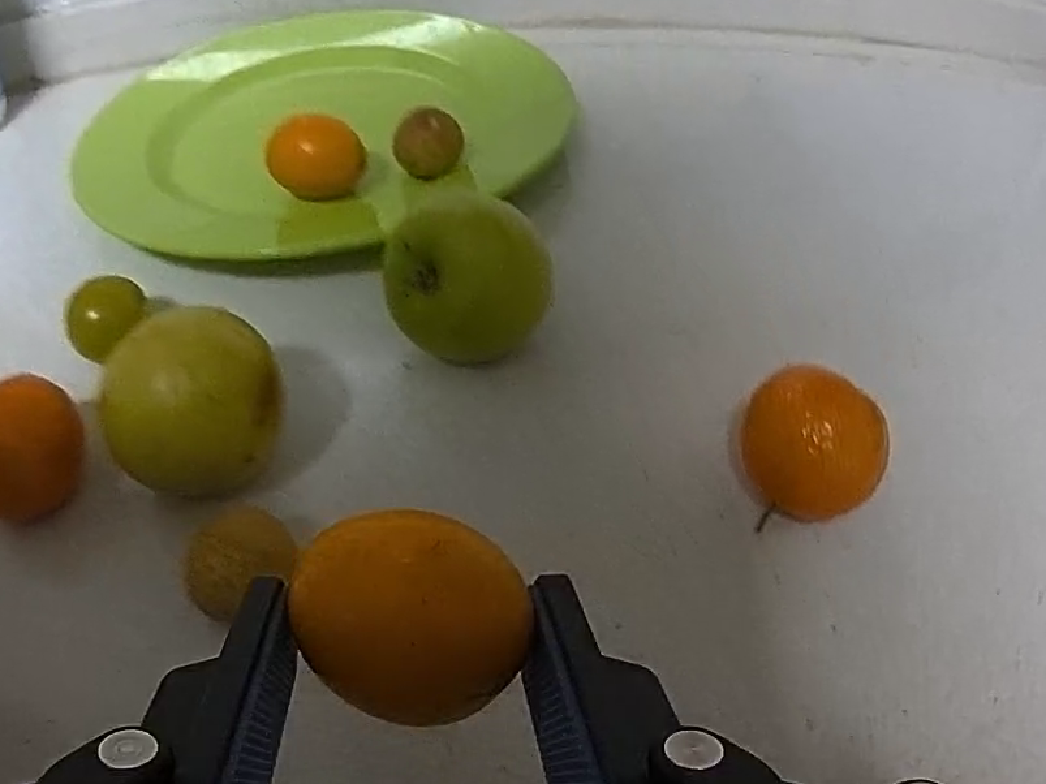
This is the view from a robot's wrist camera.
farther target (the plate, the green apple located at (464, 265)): the plate
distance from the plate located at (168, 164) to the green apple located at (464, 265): 18.0 cm
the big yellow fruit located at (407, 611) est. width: 3.4 cm
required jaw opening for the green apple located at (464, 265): 4.8 cm
